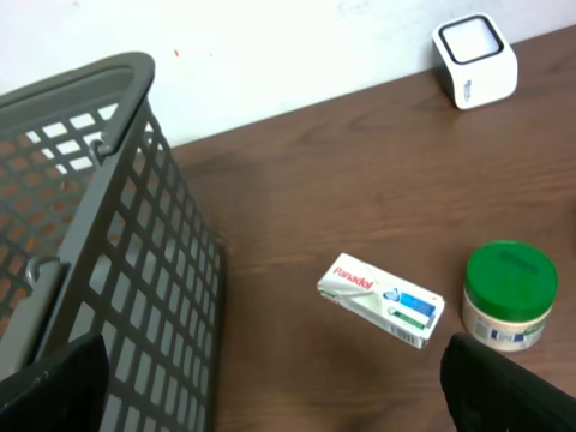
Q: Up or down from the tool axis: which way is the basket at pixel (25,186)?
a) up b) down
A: b)
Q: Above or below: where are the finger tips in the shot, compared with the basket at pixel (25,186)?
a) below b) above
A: a)
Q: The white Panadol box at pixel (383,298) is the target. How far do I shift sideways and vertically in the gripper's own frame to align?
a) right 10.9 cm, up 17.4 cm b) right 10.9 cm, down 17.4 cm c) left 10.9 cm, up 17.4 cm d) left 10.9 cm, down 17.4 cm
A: b)
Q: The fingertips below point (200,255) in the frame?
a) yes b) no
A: a)
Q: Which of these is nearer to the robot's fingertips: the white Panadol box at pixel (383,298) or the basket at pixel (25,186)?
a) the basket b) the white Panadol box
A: b)
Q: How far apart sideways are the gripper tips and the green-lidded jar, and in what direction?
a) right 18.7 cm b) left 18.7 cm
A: a)
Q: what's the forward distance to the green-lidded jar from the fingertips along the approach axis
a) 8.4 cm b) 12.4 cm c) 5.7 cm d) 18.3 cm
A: d)
